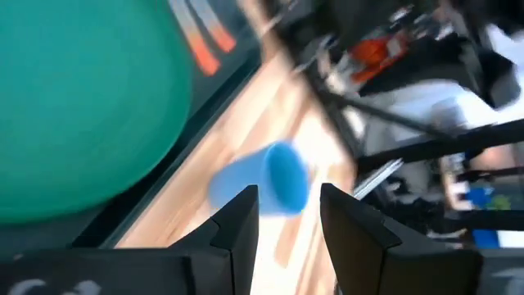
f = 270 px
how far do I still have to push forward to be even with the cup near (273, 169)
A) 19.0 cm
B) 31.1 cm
A
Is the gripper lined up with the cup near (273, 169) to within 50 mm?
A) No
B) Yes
A
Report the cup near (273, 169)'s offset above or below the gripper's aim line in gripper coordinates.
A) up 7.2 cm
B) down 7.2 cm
B
